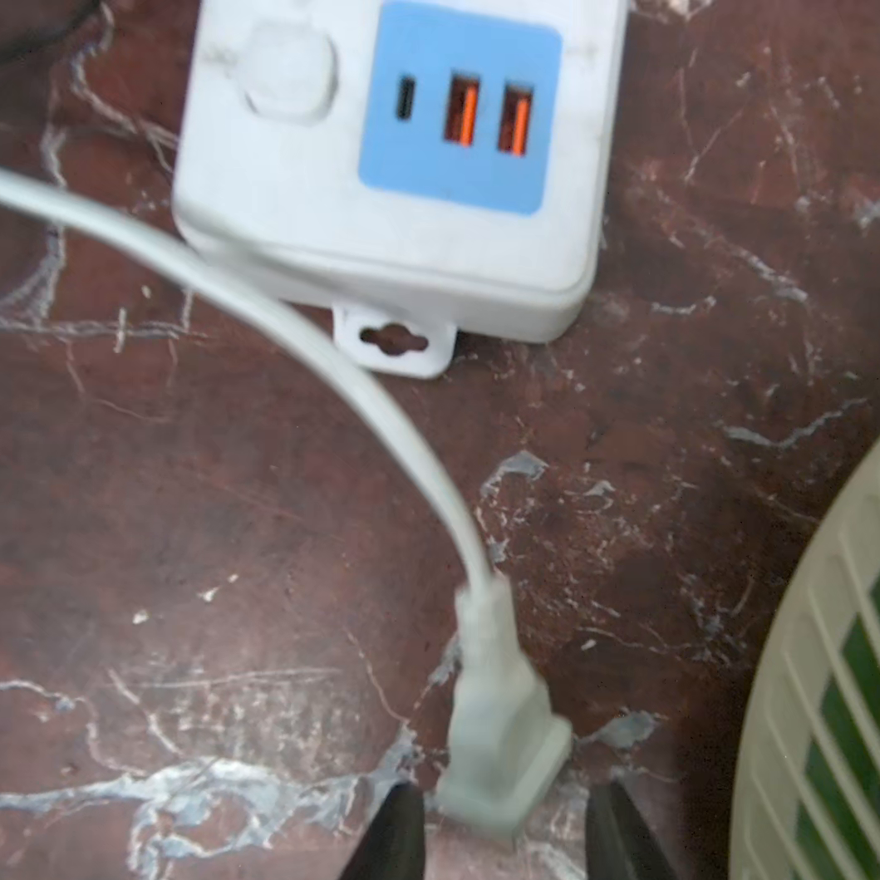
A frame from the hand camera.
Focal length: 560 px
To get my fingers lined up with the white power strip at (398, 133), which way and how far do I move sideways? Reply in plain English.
The lateral shift required before the jaws line up with the white power strip at (398, 133) is 2.1 cm left.
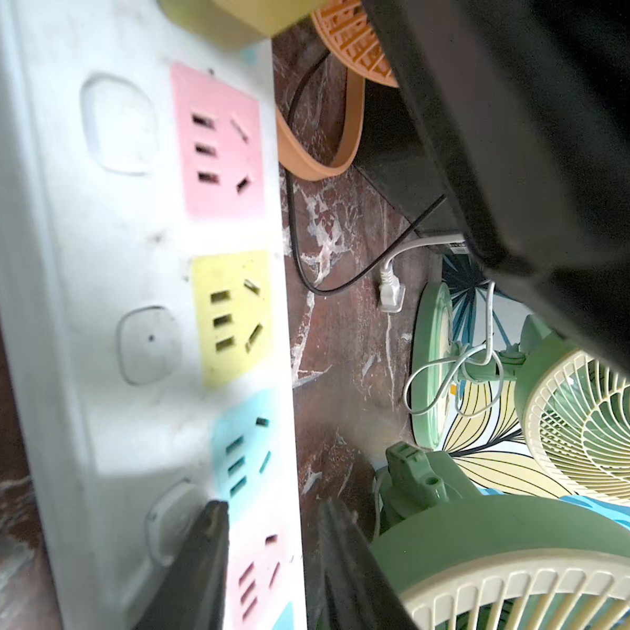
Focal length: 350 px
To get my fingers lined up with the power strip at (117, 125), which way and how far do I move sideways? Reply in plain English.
The lateral shift required before the jaws line up with the power strip at (117, 125) is 3.1 cm left.
